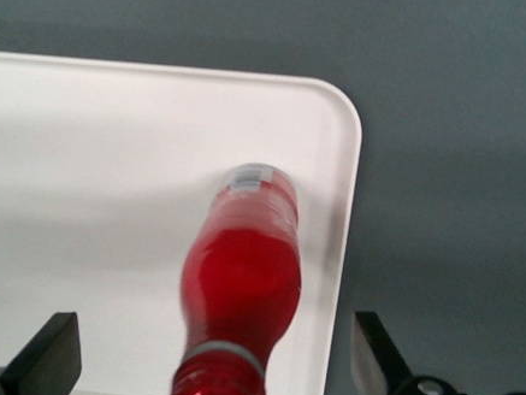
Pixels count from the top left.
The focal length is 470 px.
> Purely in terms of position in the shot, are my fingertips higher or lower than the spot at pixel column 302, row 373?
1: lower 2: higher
2
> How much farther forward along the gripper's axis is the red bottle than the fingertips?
1.5 centimeters
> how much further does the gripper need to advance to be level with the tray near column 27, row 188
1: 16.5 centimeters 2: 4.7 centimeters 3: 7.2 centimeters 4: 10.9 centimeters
1
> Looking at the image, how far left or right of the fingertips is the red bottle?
right by 1.0 centimeters
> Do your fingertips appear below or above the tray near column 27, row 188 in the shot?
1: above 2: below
2
